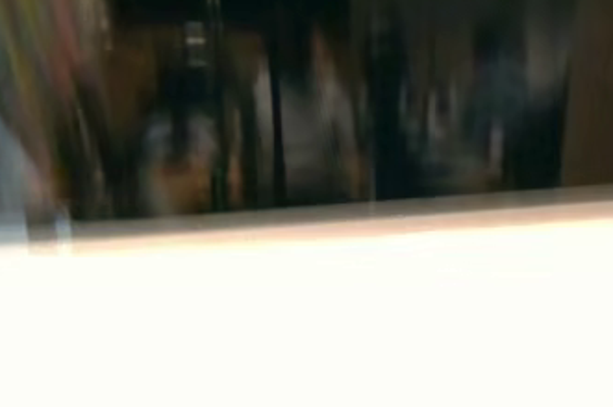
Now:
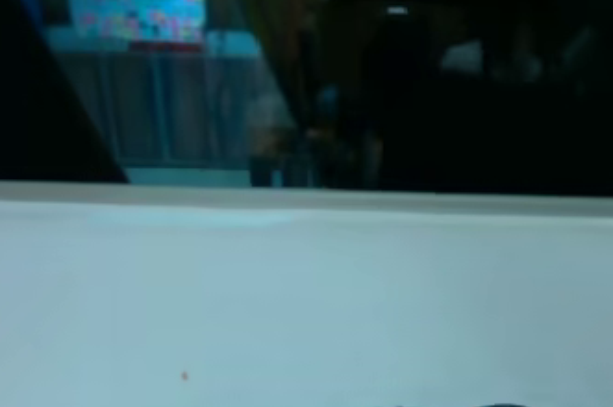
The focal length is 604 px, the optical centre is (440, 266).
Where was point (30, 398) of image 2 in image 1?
out of view
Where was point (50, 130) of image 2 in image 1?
out of view
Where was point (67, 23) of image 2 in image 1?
out of view
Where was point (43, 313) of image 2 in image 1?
out of view
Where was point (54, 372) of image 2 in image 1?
out of view
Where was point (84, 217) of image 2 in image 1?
out of view
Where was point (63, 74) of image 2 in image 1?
out of view
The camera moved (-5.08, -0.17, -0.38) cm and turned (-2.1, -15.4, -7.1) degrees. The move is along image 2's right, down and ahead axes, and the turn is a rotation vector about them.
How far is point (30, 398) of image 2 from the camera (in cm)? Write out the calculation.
Same point in image 1: out of view, so can't triangulate
Depth ~ 68.7 cm
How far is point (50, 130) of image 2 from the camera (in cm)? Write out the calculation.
Same point in image 1: out of view, so can't triangulate
Depth ~ 63.0 cm
